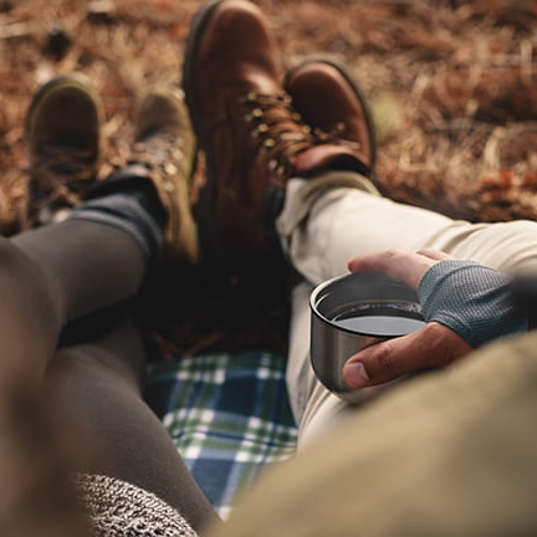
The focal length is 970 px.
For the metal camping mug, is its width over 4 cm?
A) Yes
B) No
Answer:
A
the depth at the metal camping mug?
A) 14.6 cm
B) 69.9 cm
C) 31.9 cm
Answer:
B
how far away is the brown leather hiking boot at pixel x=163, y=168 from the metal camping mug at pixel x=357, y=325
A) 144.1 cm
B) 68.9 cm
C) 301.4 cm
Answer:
B
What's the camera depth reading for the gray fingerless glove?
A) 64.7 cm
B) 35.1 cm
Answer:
A
